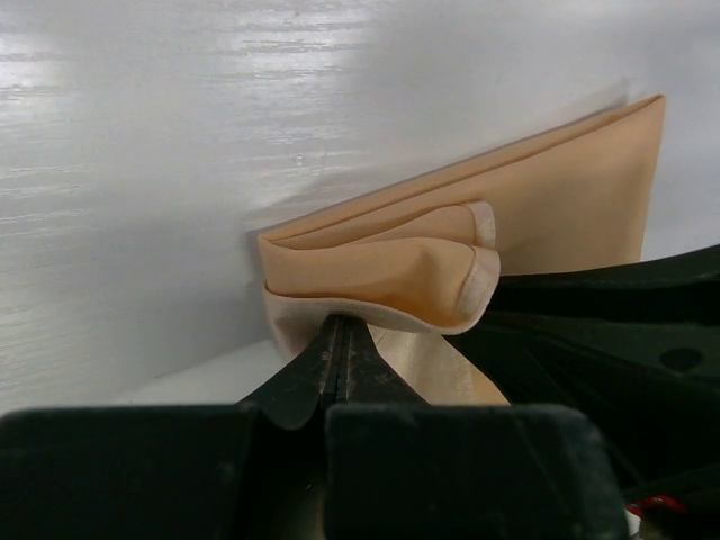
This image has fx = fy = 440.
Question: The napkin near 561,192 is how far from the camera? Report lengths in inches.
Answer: I'd say 6.9 in.

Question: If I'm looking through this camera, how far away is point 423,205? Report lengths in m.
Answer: Somewhere near 0.151 m.

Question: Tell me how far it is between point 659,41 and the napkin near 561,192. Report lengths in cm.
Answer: About 7.4 cm, straight-line.

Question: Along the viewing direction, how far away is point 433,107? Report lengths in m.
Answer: Estimated at 0.143 m.

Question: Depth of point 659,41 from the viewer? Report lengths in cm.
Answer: Roughly 17.6 cm.

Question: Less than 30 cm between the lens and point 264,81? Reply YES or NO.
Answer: YES

